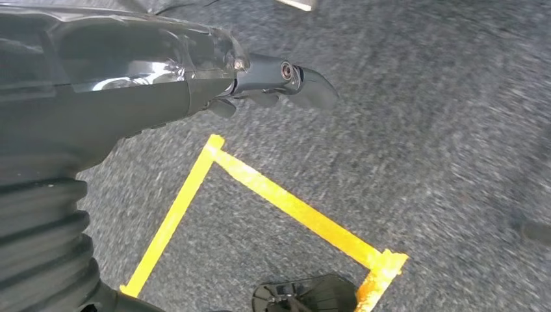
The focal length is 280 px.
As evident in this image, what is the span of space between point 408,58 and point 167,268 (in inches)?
23.24

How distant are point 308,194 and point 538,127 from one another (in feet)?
1.201

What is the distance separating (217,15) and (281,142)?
0.316 meters

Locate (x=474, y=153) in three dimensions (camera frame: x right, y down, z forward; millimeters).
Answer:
(313, -7, 439)

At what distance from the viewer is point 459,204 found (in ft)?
1.418

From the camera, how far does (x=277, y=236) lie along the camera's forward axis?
49.0 cm

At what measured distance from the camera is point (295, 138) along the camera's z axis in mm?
511

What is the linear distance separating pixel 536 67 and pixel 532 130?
10.3 centimetres

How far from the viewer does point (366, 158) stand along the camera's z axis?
477 mm

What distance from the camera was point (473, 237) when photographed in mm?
421

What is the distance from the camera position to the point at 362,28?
51.8cm

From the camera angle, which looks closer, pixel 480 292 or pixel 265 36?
pixel 480 292

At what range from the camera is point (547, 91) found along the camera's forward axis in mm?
430

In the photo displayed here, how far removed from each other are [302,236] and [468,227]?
256 mm

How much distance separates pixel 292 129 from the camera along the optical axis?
51.5cm

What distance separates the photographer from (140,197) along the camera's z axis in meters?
0.576

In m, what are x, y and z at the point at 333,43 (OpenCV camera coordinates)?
(0.108, -0.214, 0.526)

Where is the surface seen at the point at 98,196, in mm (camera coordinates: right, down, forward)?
(-379, 82, 597)

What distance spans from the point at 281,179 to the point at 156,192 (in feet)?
0.864
